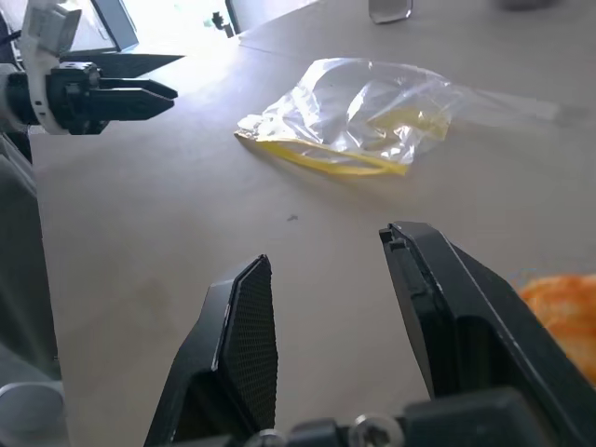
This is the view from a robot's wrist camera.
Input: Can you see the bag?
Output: Yep
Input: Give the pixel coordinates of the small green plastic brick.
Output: I don't see the small green plastic brick anywhere in the frame.
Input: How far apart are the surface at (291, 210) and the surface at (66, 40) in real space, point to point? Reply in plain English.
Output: roughly 25.5 cm
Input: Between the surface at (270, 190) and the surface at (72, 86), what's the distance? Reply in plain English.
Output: Estimated: 20.3 cm.
